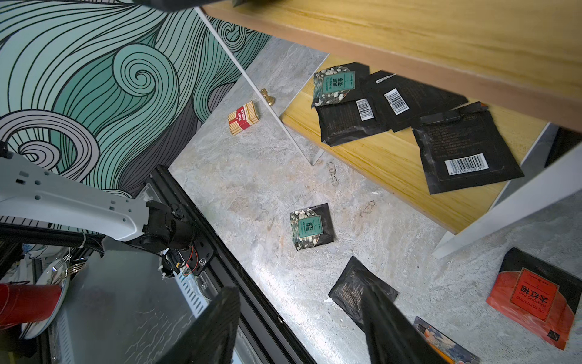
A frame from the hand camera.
Q: To centre the red-fronted bag seen at (535,293) in a zoomed-in view, which direction should the image itself be dragged, right or left?
[A] left
[B] right
A: A
Q: Which side should I shove the red-fronted bag seen at (535,293) from, right or left, so it slides out of the frame across the closer side edge?
[A] right
[B] left
A: B
